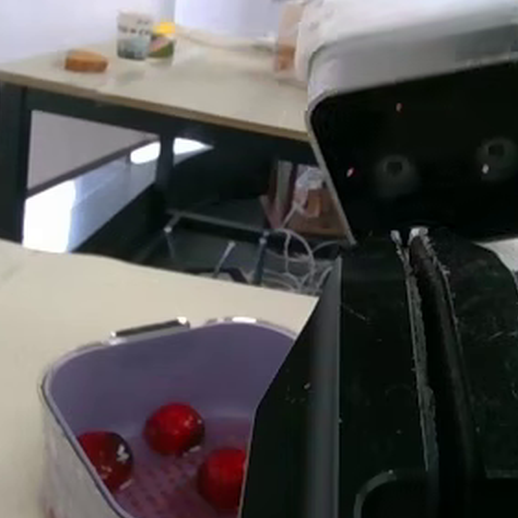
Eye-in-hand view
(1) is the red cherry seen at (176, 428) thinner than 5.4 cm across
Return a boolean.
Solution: true
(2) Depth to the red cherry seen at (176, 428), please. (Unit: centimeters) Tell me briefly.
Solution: The distance between the lens and the red cherry seen at (176, 428) is 39.3 cm.
